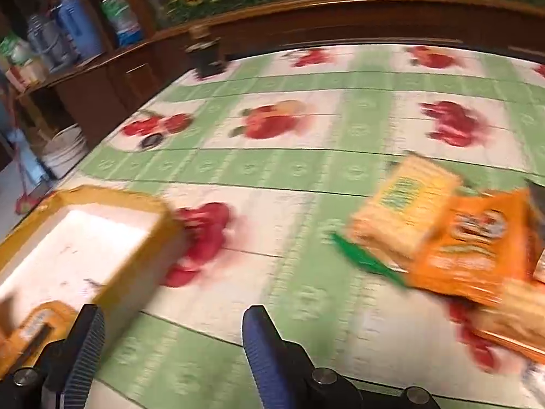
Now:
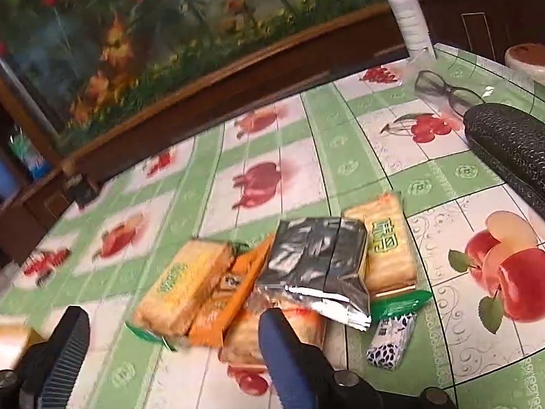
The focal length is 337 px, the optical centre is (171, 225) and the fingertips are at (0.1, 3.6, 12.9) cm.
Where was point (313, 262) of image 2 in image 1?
out of view
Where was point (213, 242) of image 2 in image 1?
[444, 169]
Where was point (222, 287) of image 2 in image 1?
[456, 227]
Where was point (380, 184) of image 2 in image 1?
out of view
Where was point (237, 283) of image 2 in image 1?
[492, 232]
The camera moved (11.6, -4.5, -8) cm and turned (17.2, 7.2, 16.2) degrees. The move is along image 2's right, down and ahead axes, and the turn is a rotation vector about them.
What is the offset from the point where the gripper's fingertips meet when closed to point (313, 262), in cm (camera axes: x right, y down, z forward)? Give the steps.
Match in image 1: out of view, so can't triangulate
Depth ≈ 16.5 cm
Right of the camera ≈ 7.5 cm
Down from the camera ≈ 1.9 cm
Offset = (right, down, depth) − fingertips = (7.5, 1.9, 16.5) − (0.1, 3.6, 12.9) = (7.4, -1.7, 3.6) cm
Between the fingers? no
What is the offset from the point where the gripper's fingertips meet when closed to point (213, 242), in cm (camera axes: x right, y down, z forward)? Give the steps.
Match in image 1: (444, 169)
Lens distortion: too large to triangulate
Depth ≈ 27.8 cm
Right of the camera = (x − centre x) × depth ÷ focal length = (213 − 171) × 27.8 ÷ 337 = 3.5 cm
Down from the camera = (y − centre y) × depth ÷ focal length = (242 − 225) × 27.8 ÷ 337 = 1.4 cm
Offset = (right, down, depth) − fingertips = (3.5, 1.4, 27.8) − (0.1, 3.6, 12.9) = (3.4, -2.2, 14.9) cm
Between the fingers? no
